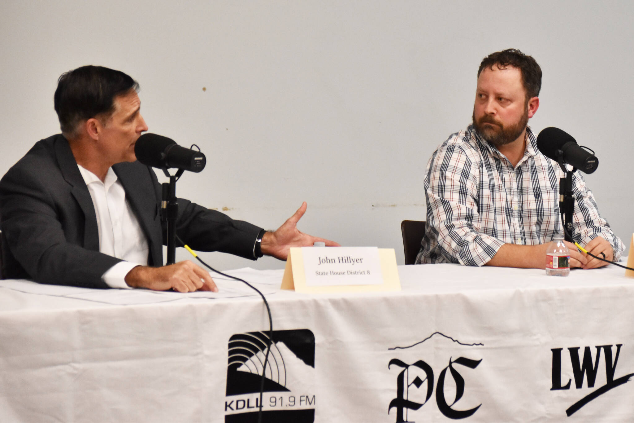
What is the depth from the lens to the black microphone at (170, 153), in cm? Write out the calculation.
Opposite edges: (134, 144), (205, 165)
Real size across the line of sight ≈ 17.0 cm
Apparent size = √((205 - 134)² + (165 - 144)²) = 74 px
Focal length ≈ 1930 px
Depth = focal length × real size / apparent size = 1930 × 17.0 / 74 = 443.4 cm
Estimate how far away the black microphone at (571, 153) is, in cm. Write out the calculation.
Opposite edges: (538, 135), (597, 166)
Real size across the line of sight ≈ 16.5 cm
Apparent size = √((597 - 538)² + (166 - 135)²) = 67 px
Depth = focal length × real size / apparent size = 1930 × 16.5 / 67 = 475.3 cm
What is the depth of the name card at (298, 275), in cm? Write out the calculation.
Opposite edges: (284, 271), (398, 273)
Real size across the line of sight ≈ 26.2 cm
Apparent size = √((398 - 284)² + (273 - 271)²) = 114 px
Depth = focal length × real size / apparent size = 1930 × 26.2 / 114 = 443.6 cm
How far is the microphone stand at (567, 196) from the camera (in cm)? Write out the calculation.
Opposite edges: (563, 152), (567, 241)
Real size across the line of sight ≈ 21.7 cm
Apparent size = √((567 - 563)² + (241 - 152)²) = 89 px
Depth = focal length × real size / apparent size = 1930 × 21.7 / 89 = 470.6 cm
